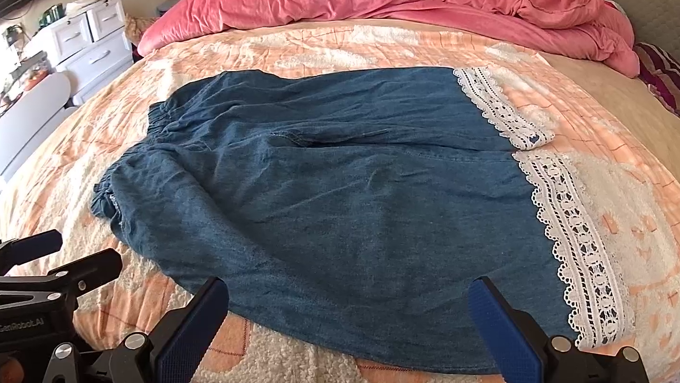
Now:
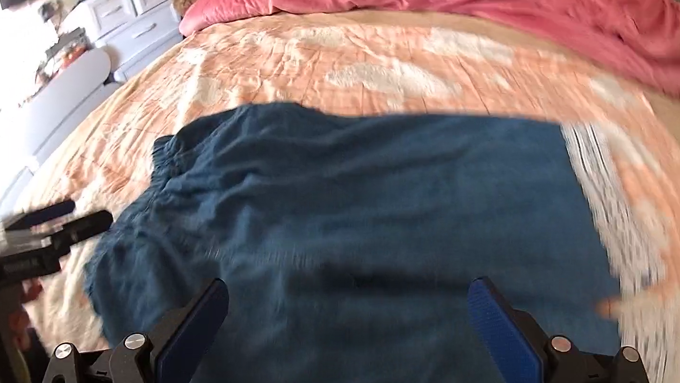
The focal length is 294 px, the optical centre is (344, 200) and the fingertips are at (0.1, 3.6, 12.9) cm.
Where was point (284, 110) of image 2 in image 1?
[252, 74]
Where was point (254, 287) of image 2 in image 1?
[245, 150]
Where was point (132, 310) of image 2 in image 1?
[148, 184]
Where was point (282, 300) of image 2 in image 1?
[265, 153]
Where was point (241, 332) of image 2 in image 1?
[236, 181]
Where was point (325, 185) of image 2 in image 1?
[285, 109]
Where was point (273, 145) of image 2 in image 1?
[246, 91]
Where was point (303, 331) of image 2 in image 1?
[280, 168]
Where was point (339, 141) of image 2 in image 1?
[291, 89]
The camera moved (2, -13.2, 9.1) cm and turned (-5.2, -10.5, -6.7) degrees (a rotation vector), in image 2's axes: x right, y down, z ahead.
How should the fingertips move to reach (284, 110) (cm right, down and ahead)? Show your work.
Same point in image 1: (252, 74)
Lens distortion: too large to triangulate
Estimated depth ≈ 27.3 cm
Right of the camera ≈ -5.8 cm
Down from the camera ≈ -8.8 cm
Offset = (right, down, depth) - fingertips = (-5.8, -8.8, 27.3) - (0.1, 3.6, 12.9) = (-5.9, -12.4, 14.4) cm
If I closed now, would that point be between the fingertips? no
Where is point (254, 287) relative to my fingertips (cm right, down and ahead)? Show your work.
Same point in image 1: (245, 150)
Lens distortion: small
With the camera's turn undone = (245, 150) rotated by (5.2, 10.5, 6.7) degrees = (308, 117)
Parallax in y = 117 - 287 = -170 px
Pixels from centre = 117 - 200 = -83 px
Depth = (focal length × move down - pixels from centre × move ahead) / parallax = (294 × (-13.2) - (-83) × 9.1) / (-170) = (-3880.8 - (-755.3)) / (-170) = -3125.5 / (-170) = 18.4 cm
Right of the camera ≈ -6.0 cm
Down from the camera ≈ 5.8 cm
Offset = (right, down, depth) - fingertips = (-6.0, 5.8, 18.4) - (0.1, 3.6, 12.9) = (-6.1, 2.2, 5.5) cm
If I closed now, would that point be between the fingertips? no
